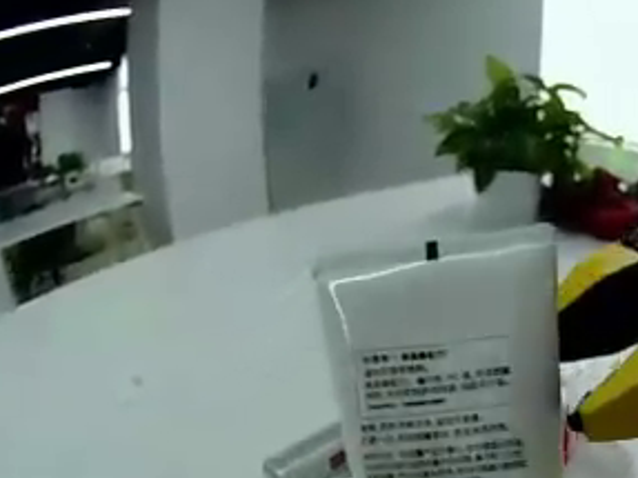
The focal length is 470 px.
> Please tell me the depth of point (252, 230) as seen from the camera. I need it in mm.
1127 millimeters
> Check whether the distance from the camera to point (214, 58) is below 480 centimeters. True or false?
True
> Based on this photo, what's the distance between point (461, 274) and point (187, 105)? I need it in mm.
2751 millimeters
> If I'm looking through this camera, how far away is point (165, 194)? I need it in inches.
103.9 inches
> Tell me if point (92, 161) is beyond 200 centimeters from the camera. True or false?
True
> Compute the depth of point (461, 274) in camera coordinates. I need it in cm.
8.2 centimeters
